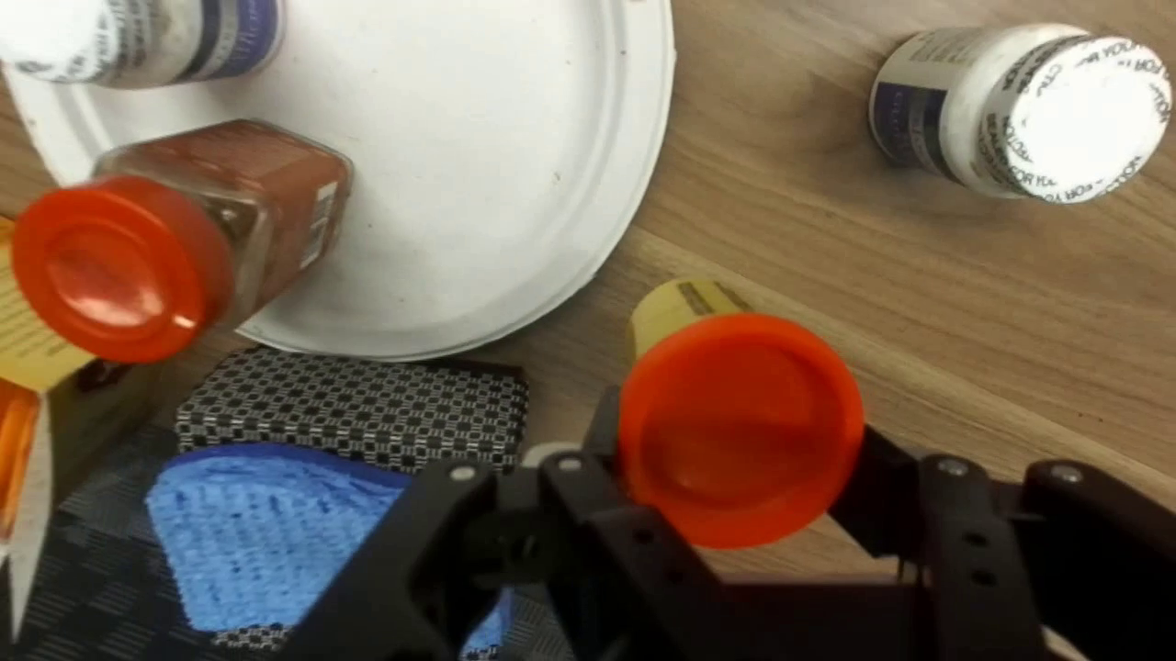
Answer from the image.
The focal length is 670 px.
> open gripper how much for the orange-lidded tub at (740, 426)?
A) 10.2 centimetres
B) 2.4 centimetres
C) 21.1 centimetres
D) 5.0 centimetres
D
> Can you tell how far the orange-lidded tub at (740, 426) is from the camera?
A) 13.9 centimetres
B) 8.5 centimetres
A
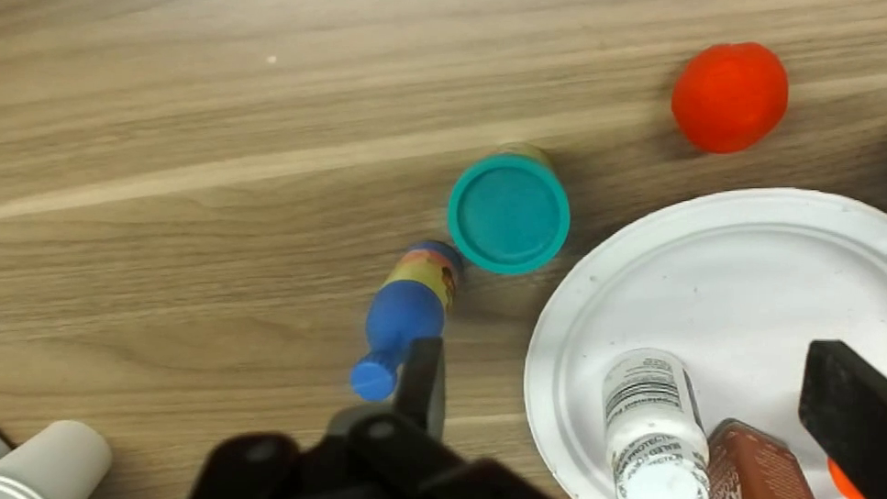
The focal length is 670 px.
> open gripper how much for the red round container at (729, 97)?
A) 8.7 centimetres
B) 4.4 centimetres
C) 17.2 centimetres
D) 34.0 centimetres
B
> Can you tell how far the white bottle at (653, 416) is from the camera?
A) 116.0 centimetres
B) 29.9 centimetres
C) 58.9 centimetres
B
